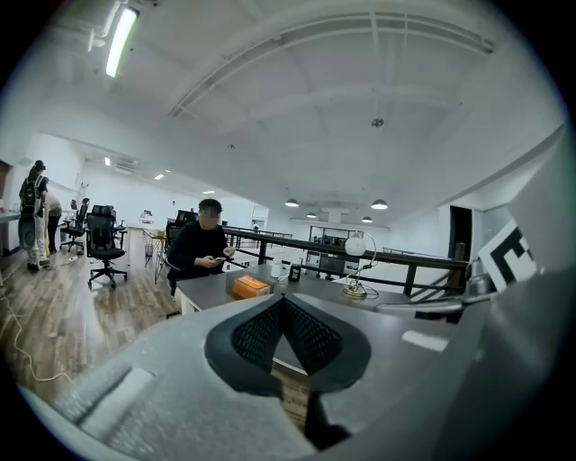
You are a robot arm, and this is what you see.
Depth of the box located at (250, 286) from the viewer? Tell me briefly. Roughly 0.55 metres from the viewpoint.
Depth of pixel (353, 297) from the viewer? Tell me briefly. Roughly 0.71 metres from the viewpoint.
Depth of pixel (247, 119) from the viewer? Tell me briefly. Roughly 2.56 metres from the viewpoint.
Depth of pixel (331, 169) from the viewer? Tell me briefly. Roughly 3.87 metres from the viewpoint.
